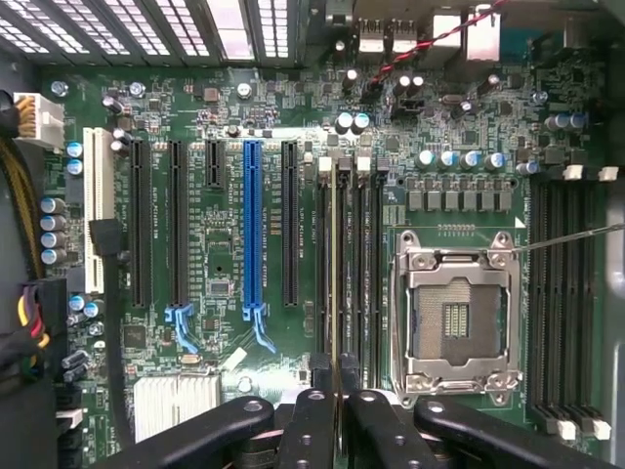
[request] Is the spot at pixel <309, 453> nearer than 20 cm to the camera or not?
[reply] yes
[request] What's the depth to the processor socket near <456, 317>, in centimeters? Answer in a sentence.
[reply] Along the camera's viewing axis, the processor socket near <456, 317> is 22.1 cm out.
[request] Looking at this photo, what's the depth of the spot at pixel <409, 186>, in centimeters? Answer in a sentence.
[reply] Along the camera's viewing axis, the spot at pixel <409, 186> is 22.0 cm out.
